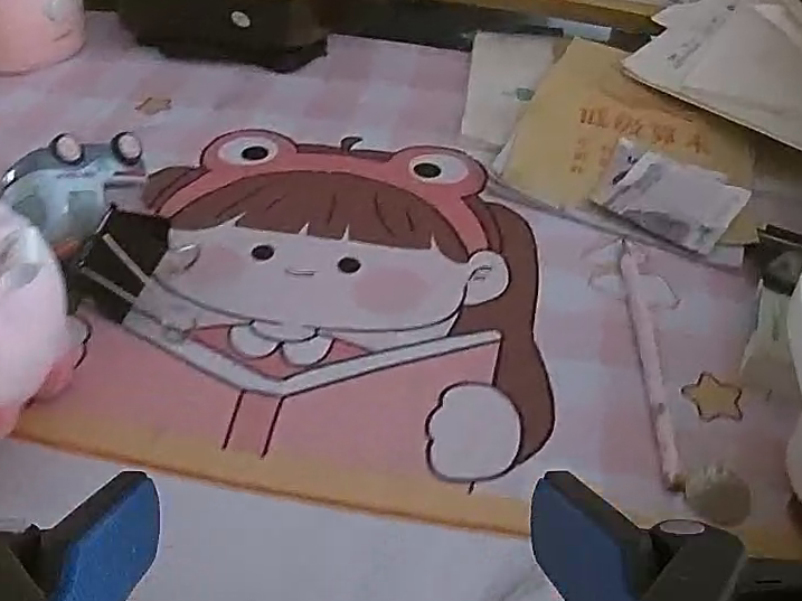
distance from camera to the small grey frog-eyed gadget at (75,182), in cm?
31.4 cm

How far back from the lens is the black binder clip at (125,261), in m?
0.315 m

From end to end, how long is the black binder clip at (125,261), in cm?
4.1 cm

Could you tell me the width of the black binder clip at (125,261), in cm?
2.8 cm

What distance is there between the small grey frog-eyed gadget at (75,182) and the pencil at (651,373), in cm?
23.4 cm

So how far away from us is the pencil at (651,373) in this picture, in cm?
30.4 cm

